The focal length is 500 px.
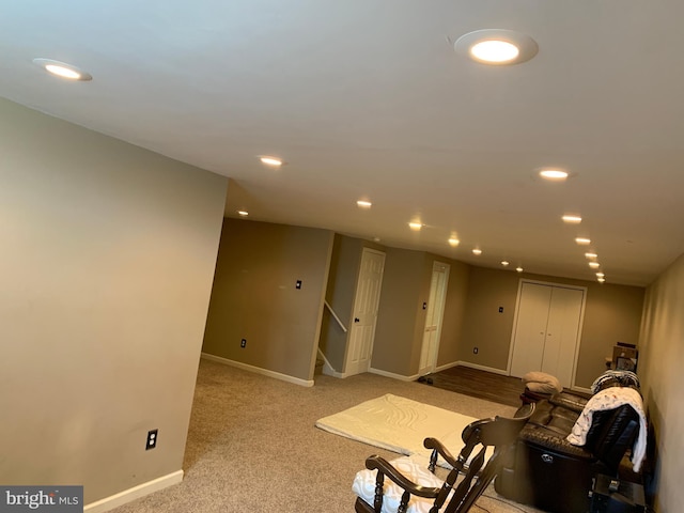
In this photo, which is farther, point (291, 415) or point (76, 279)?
point (291, 415)

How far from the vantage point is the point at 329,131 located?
1.99 meters

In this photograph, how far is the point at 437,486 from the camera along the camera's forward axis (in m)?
2.87

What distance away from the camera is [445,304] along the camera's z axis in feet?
30.5

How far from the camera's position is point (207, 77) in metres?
1.57

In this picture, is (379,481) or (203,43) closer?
(203,43)

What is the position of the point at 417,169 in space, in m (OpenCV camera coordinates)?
(0.37, -0.42, 2.43)

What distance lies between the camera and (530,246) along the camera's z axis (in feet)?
16.7

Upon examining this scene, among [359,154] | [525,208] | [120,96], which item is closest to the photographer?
[120,96]

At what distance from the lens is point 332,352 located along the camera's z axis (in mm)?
7473

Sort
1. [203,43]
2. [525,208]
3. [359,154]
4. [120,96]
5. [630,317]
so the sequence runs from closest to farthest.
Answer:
1. [203,43]
2. [120,96]
3. [359,154]
4. [525,208]
5. [630,317]

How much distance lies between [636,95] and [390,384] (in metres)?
6.64

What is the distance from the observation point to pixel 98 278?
277 centimetres

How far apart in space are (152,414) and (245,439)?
4.61ft

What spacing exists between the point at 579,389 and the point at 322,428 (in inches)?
264

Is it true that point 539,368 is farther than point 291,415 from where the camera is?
Yes

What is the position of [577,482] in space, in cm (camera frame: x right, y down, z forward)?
(177, 170, 376)

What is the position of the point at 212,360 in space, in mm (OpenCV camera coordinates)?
(-1872, 1502, 7219)

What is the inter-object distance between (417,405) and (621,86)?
5.64 m

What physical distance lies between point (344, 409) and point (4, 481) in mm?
3739

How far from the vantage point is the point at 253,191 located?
4004 mm

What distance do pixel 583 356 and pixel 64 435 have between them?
368 inches

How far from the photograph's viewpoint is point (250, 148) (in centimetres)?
249
